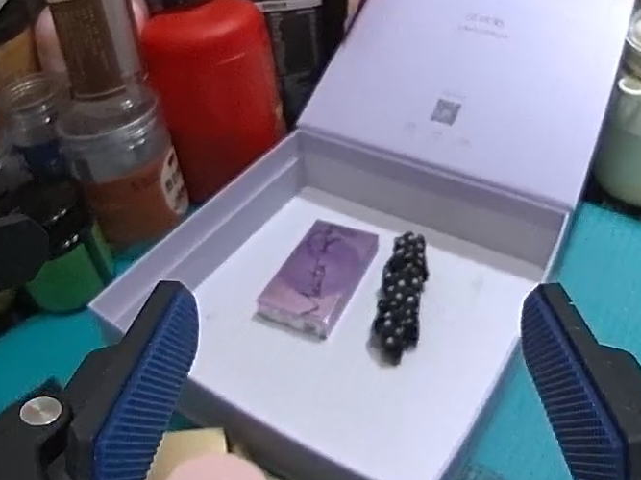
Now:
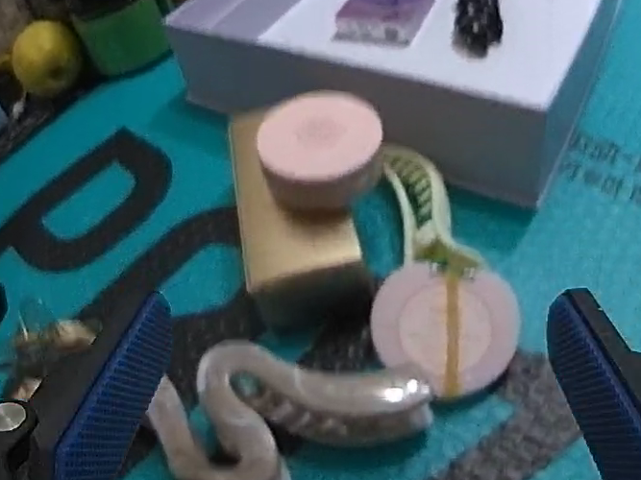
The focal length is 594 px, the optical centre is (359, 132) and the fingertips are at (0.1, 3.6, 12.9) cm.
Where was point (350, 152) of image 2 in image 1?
out of view
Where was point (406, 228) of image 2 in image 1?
out of view
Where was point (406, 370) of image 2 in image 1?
out of view
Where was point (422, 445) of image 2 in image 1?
out of view
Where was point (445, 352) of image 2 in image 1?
out of view
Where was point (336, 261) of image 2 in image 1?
out of view
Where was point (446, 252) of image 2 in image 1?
out of view
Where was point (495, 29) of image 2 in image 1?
[410, 338]
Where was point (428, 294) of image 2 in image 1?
out of view
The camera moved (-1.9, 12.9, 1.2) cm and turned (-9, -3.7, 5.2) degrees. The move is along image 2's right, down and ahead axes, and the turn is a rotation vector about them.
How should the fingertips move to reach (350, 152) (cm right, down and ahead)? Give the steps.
In image 1: out of view, so can't triangulate
Depth by eye ≈ 22.3 cm
Right of the camera = (x − centre x) × depth / focal length = (350 − 359) × 22.3 / 594 = -0.3 cm
Down from the camera = (y − centre y) × depth / focal length = (152 − 132) × 22.3 / 594 = 0.8 cm
From the fingertips = (right, down, depth) − fingertips = (-0.3, 0.8, 22.3) − (0.1, 3.6, 12.9) = (-0.4, -2.8, 9.4) cm
Between the fingers? no
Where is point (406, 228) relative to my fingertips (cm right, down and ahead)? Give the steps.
In image 1: out of view, so can't triangulate
Depth by eye ≈ 24.2 cm
Right of the camera = (x − centre x) × depth / focal length = (406 − 359) × 24.2 / 594 = 1.9 cm
Down from the camera = (y − centre y) × depth / focal length = (228 − 132) × 24.2 / 594 = 3.9 cm
From the fingertips = (right, down, depth) − fingertips = (1.9, 3.9, 24.2) − (0.1, 3.6, 12.9) = (1.8, 0.3, 11.3) cm
Between the fingers? no
